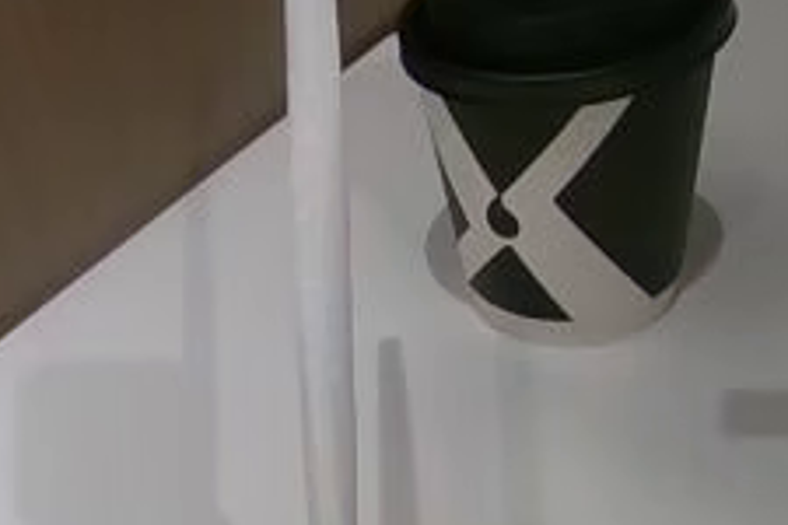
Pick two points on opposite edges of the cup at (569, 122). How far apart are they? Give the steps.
True size: about 7.9 cm
Edges: (421, 91), (698, 150)
Apparent size = sqrt((698 - 421)^2 + (150 - 91)^2) = 283 px
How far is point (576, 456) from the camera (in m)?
0.376
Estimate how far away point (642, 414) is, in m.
0.385
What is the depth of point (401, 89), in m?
0.568
